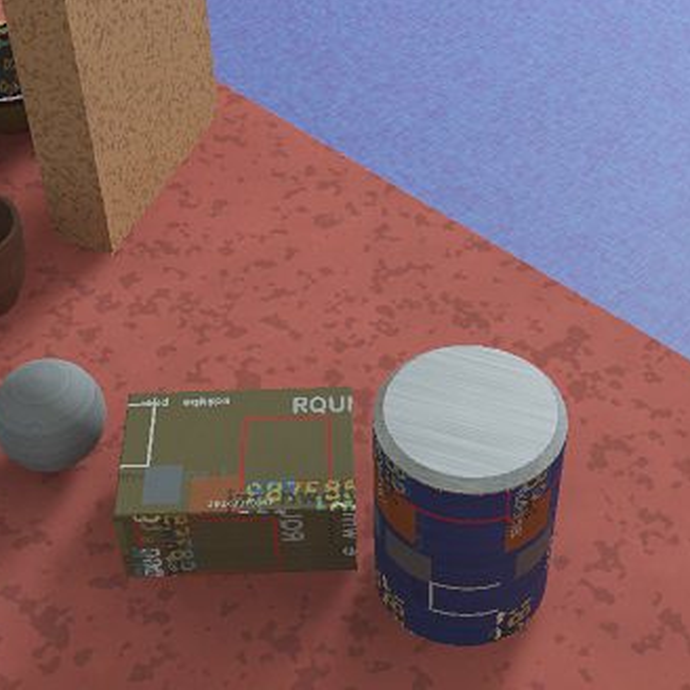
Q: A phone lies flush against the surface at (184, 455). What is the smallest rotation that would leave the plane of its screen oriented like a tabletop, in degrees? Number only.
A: 0
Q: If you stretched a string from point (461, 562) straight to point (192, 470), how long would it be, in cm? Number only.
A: 13
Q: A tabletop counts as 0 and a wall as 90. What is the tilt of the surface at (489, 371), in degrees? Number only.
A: 0
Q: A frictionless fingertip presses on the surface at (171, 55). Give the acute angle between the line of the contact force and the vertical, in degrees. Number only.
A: 90
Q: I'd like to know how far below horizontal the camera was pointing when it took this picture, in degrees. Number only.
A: 46
